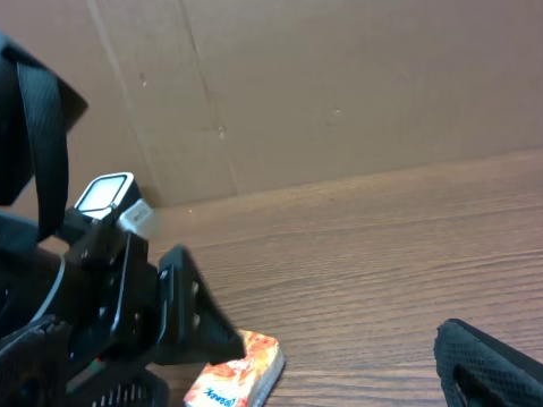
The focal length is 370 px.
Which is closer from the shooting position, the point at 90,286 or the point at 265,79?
the point at 90,286

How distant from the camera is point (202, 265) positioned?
18.64 inches

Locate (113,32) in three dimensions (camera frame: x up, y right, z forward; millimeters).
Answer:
(265, -244, 557)

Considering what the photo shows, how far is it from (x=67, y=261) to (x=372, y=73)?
493 mm

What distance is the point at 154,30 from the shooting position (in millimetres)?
549

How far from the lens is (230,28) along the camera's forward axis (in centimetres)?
53.6

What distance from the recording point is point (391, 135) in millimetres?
580

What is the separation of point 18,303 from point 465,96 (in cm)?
58.7

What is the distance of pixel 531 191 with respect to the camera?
46.1cm

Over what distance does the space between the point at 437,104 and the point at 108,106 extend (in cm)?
52.7

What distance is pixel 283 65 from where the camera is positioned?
55.1cm

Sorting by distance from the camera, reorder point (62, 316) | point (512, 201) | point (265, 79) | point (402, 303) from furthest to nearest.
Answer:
1. point (265, 79)
2. point (512, 201)
3. point (402, 303)
4. point (62, 316)

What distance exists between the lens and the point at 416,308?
33.4 cm

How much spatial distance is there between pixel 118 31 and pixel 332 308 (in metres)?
0.51

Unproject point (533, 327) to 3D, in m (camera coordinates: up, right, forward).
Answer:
(-0.097, 0.205, 0.292)

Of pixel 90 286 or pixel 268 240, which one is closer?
pixel 90 286

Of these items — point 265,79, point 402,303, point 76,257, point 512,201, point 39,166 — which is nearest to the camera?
point 39,166

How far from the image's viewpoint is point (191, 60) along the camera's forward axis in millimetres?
563

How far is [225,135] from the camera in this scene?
61.2cm

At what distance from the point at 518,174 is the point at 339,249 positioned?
28.0 cm

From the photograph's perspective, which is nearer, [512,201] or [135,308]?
[135,308]

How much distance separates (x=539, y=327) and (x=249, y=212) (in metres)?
0.39

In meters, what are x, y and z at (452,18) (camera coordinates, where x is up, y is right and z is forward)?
(0.250, 0.245, 0.499)
